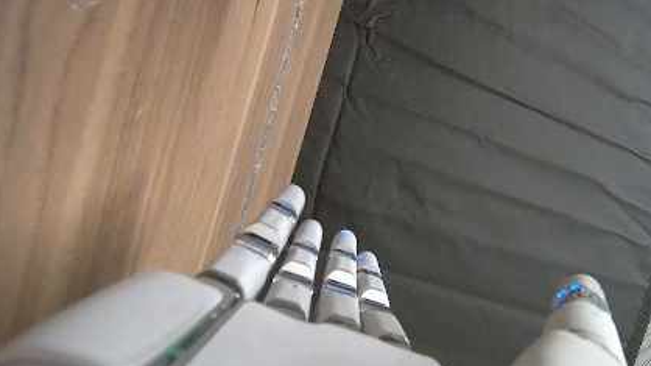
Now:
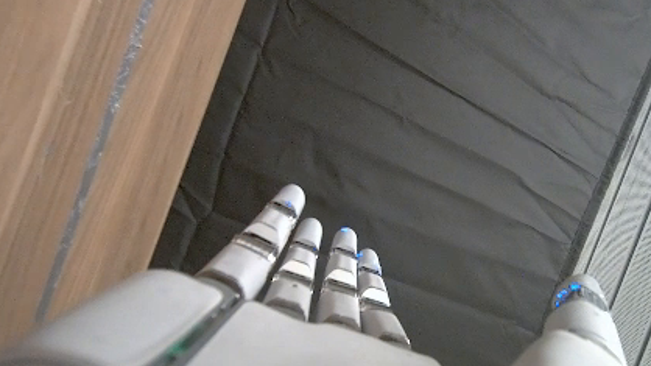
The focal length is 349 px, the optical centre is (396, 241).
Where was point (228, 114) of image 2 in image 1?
[319, 153]
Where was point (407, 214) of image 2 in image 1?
[490, 232]
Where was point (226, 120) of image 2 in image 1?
[317, 159]
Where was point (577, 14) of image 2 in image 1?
out of view
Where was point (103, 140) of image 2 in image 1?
[247, 199]
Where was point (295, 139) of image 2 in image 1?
[380, 170]
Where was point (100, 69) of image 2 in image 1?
[253, 137]
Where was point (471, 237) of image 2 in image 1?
[555, 250]
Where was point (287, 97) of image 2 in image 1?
[371, 130]
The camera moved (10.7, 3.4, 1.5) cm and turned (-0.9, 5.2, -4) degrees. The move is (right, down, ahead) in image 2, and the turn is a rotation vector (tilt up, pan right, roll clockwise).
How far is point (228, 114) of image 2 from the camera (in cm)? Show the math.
Same point in image 1: (319, 153)
Lens distortion: small, but non-square pixels can throw off triangulation
Depth by eye ≈ 61.9 cm
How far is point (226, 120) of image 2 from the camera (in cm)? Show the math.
Same point in image 1: (317, 159)
Lens distortion: small, but non-square pixels can throw off triangulation
Depth by eye ≈ 61.9 cm
